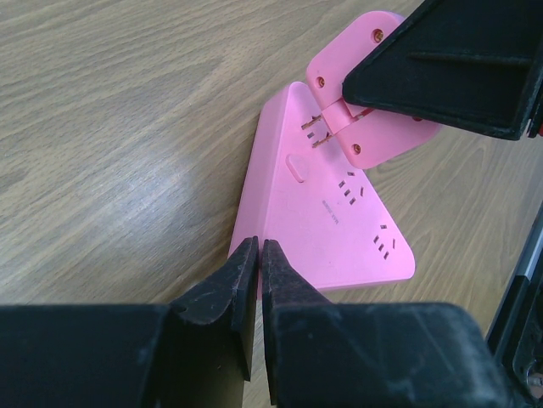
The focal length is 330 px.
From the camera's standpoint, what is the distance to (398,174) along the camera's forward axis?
286 millimetres

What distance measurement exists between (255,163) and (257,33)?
0.11 metres

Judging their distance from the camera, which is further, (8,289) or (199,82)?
(199,82)

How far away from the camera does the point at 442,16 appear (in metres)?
0.12

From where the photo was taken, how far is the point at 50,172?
0.519ft

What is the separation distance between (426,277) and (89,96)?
27.5cm

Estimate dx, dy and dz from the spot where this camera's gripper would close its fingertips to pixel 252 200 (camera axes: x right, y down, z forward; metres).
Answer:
(-0.006, -0.021, 0.028)

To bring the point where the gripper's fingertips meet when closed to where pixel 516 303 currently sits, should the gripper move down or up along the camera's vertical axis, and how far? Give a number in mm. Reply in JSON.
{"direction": "down", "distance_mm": 81}

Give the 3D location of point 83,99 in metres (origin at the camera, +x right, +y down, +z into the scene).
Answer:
(-0.100, -0.057, 0.172)

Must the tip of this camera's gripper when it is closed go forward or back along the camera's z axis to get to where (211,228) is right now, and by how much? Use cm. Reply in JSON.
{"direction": "forward", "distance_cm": 4.4}

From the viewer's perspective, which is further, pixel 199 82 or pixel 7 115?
pixel 199 82

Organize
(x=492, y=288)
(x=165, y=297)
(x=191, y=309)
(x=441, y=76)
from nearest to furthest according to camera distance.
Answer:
(x=191, y=309) < (x=441, y=76) < (x=165, y=297) < (x=492, y=288)

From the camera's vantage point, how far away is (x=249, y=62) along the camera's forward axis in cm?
23.0

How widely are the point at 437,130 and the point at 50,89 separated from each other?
0.614ft

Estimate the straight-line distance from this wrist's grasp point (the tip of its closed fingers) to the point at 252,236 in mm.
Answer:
6

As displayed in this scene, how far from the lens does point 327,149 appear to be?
0.658 ft

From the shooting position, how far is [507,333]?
32.0 cm

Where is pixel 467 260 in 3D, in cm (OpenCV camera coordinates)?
(18.3, 4.9, 31.2)

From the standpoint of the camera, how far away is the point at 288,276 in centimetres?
9.8

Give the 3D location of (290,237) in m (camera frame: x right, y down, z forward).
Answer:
(0.008, 0.014, 0.164)

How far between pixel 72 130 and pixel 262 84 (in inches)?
4.89

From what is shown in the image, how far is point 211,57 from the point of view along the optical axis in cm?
21.6

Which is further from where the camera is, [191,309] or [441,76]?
[441,76]

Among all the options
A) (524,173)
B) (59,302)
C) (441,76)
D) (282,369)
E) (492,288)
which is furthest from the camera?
(524,173)

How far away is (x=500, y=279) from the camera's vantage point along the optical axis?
333 millimetres

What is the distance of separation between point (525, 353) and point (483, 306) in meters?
0.07

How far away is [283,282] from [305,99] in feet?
0.46
